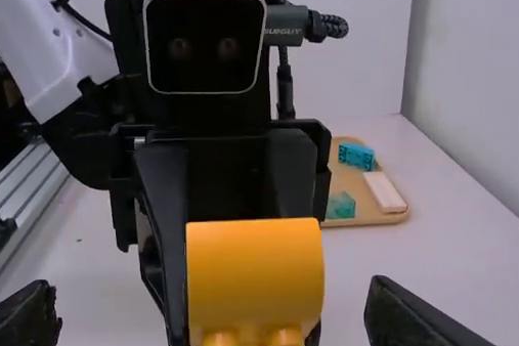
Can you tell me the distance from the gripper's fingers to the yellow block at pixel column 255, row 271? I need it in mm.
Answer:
15
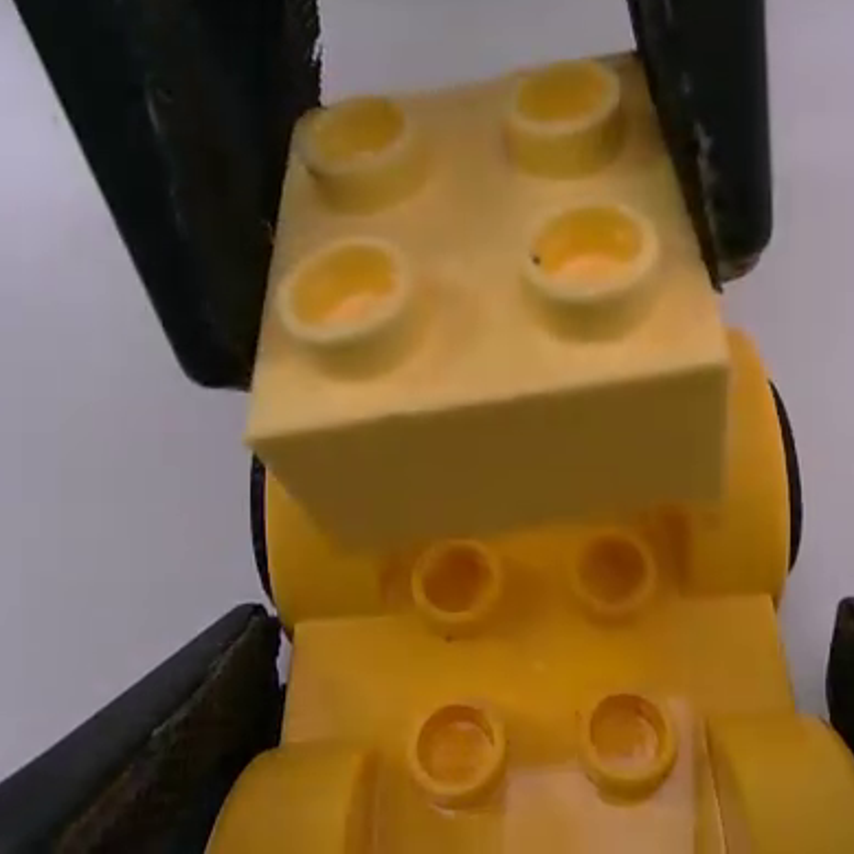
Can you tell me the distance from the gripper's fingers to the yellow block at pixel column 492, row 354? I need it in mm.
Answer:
51
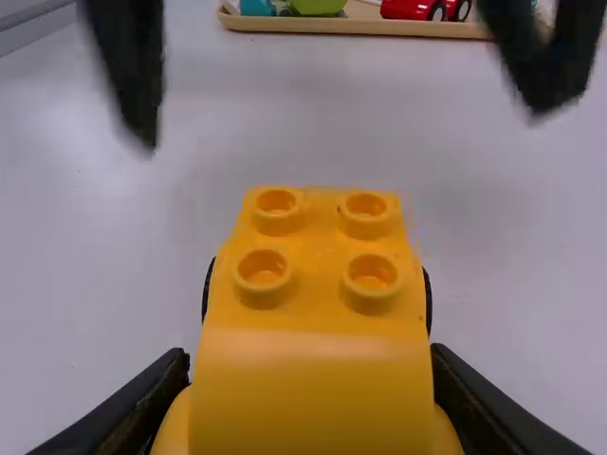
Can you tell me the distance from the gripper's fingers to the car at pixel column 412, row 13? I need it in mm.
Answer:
369
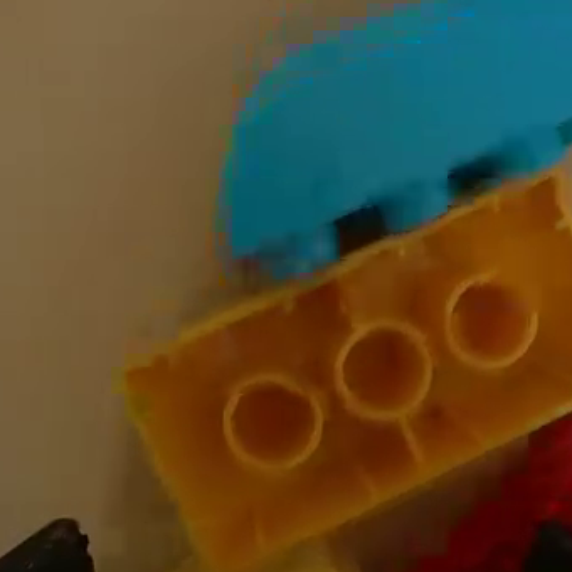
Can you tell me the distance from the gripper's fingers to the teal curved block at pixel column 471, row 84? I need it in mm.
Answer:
68
